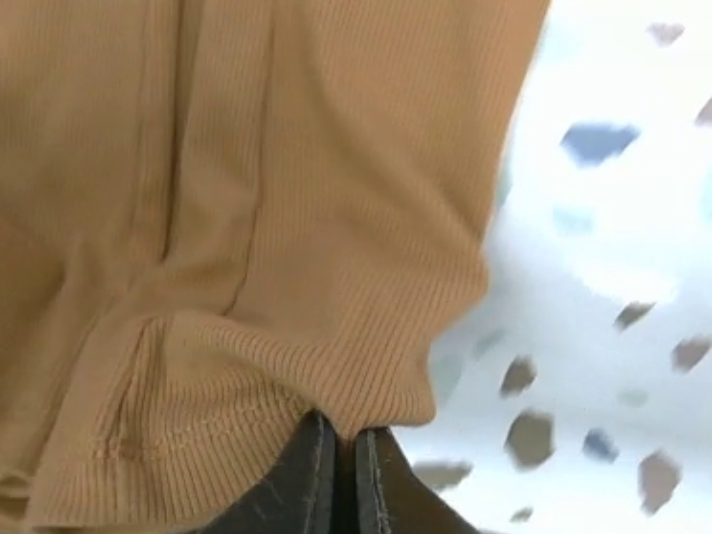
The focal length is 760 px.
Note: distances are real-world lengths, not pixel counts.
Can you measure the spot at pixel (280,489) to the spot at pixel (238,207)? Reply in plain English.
Looks like 111 mm.

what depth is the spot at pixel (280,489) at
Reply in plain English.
The depth is 99 mm.

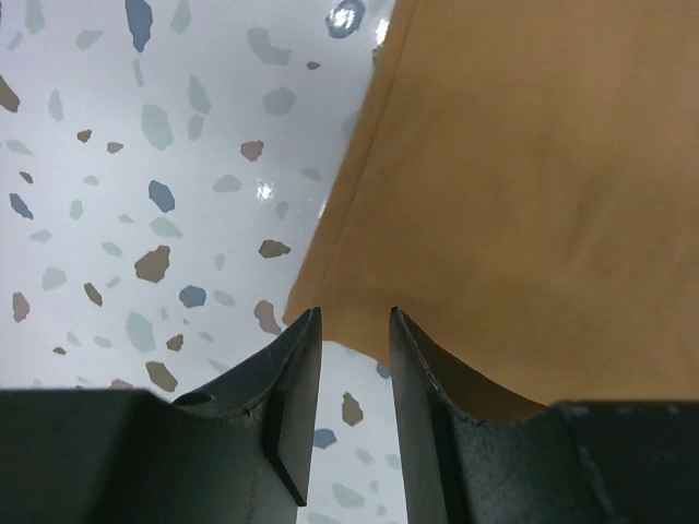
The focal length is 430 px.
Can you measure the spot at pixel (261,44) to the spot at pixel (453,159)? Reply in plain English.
Looks like 89 mm.

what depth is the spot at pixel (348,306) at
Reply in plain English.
The depth is 195 mm.

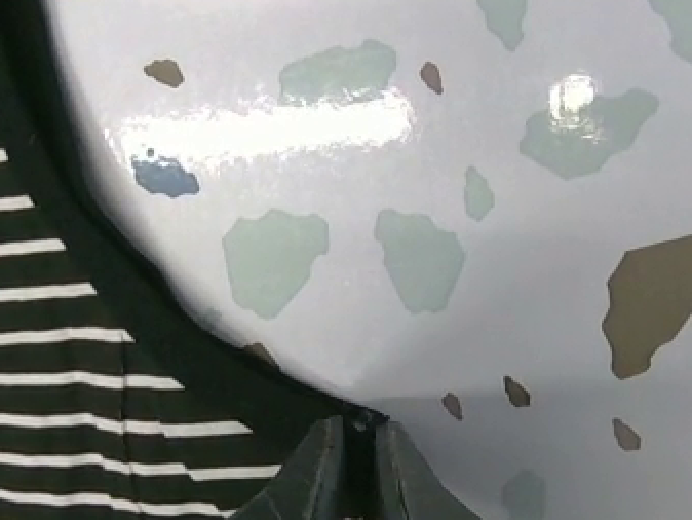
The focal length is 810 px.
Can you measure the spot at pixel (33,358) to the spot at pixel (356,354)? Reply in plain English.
Looks like 74 mm.

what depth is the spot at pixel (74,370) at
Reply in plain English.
The depth is 171 mm.

